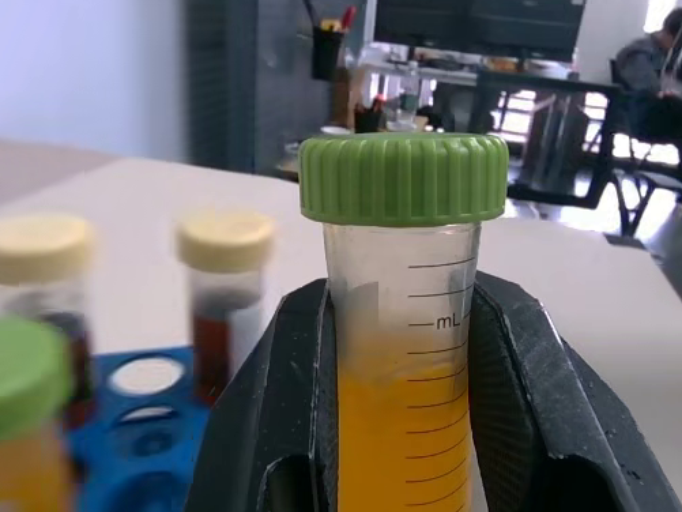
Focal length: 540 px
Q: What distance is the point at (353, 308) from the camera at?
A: about 86mm
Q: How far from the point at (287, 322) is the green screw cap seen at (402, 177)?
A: about 28mm
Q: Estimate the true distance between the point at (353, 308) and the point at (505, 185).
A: about 30mm
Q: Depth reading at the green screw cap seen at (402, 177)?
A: about 72mm
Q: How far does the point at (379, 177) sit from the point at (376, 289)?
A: about 18mm
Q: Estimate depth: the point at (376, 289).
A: about 82mm
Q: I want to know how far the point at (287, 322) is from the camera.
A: about 81mm
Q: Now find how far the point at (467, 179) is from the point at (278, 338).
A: about 35mm
